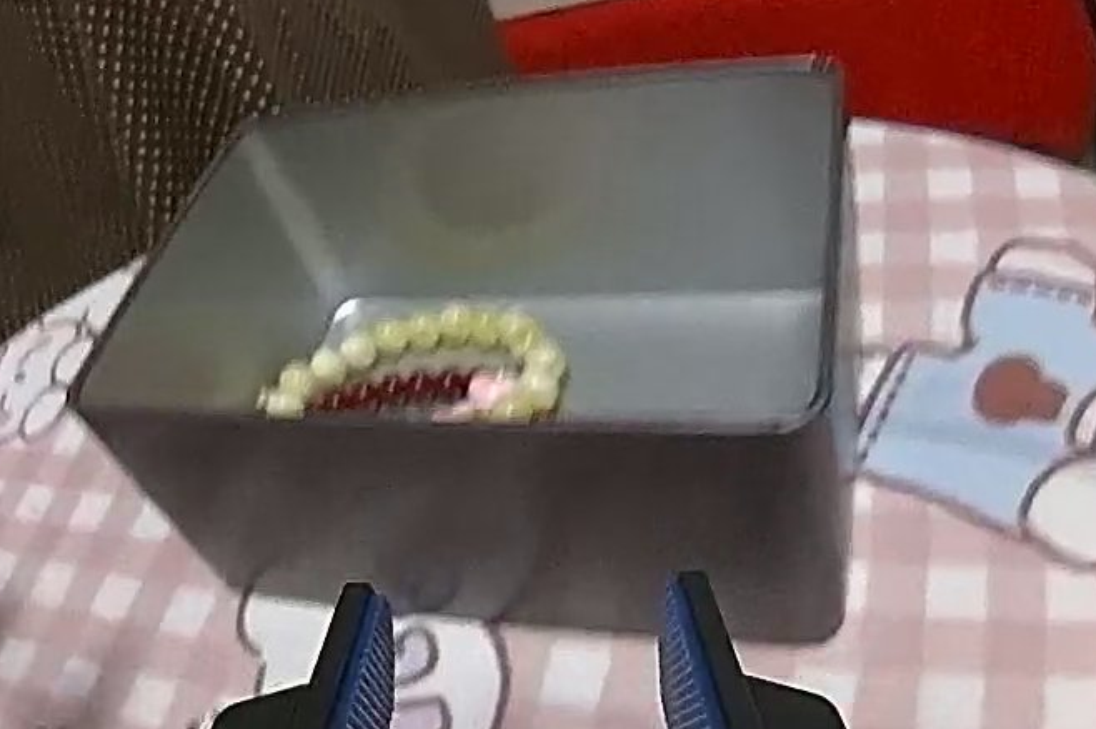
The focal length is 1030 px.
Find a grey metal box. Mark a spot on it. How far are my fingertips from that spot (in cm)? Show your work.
Where the fingertips would meet: at (524, 656), depth ≈ 12.9 cm
Grey metal box: at (667, 215), depth ≈ 23.5 cm
Forward = object depth - fingertip depth = 23.5 - 12.9 = 10.6 cm
Right of the fingertips ≈ 3.4 cm
Down from the fingertips ≈ -7.3 cm
Total distance = √(forward² + right² + down²) = √(10.6² + 3.4² + (-7.3)²) = 13.3 cm
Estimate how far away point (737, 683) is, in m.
0.096
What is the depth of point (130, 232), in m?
0.796
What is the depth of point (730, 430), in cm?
14.2
